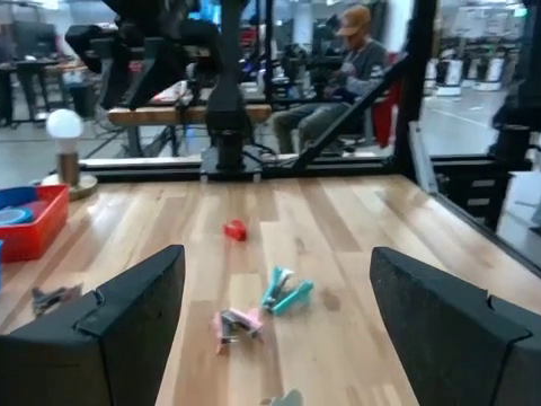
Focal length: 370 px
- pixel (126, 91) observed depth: 16.2 inches
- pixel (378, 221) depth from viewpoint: 22.7 inches
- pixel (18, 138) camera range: 158.3 inches
